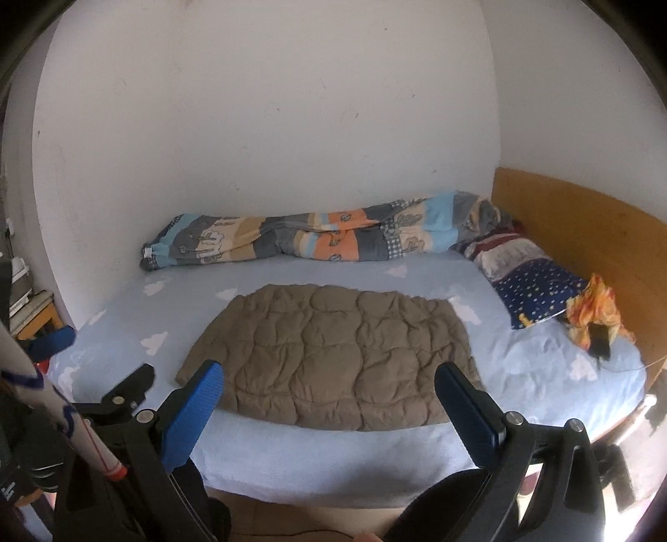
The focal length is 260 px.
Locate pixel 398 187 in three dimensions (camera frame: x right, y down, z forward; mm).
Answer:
(397, -565, 1348)

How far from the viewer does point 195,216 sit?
129.0 centimetres

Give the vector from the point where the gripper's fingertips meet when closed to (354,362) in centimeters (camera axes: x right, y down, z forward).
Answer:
(4.0, 8.4, 26.4)

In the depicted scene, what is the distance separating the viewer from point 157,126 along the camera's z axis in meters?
0.979

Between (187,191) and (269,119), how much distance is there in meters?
0.705

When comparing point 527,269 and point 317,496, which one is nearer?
point 317,496

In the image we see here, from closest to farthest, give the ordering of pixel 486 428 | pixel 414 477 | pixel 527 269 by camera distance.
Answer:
pixel 486 428 < pixel 414 477 < pixel 527 269

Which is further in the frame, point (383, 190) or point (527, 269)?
point (383, 190)

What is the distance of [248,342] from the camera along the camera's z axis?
1.481 ft

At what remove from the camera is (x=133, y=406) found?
10.4cm

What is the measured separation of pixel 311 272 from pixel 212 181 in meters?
0.997

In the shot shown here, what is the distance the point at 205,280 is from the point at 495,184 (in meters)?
1.648

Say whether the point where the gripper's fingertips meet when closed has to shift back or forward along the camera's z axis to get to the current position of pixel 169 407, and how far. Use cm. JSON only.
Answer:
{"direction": "back", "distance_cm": 5.3}

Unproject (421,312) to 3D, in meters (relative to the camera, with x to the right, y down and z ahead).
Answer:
(0.197, 0.054, 0.520)

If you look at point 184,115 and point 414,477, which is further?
point 184,115

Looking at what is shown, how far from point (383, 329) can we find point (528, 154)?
4.274ft

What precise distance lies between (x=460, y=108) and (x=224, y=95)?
1.384m

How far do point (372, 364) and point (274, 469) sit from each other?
0.792 feet

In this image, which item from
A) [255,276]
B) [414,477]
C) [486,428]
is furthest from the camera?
[255,276]

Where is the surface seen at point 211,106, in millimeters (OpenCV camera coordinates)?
(-710, -1093, 1146)

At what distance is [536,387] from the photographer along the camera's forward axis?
0.377 meters

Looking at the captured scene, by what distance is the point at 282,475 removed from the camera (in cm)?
32.6

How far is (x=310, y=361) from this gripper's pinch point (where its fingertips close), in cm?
27.9

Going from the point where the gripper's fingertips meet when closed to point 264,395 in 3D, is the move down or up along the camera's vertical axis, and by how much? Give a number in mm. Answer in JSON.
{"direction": "down", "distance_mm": 132}

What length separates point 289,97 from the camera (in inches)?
44.51

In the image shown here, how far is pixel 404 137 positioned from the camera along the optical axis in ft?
3.947

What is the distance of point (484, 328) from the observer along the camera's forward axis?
57.6 cm
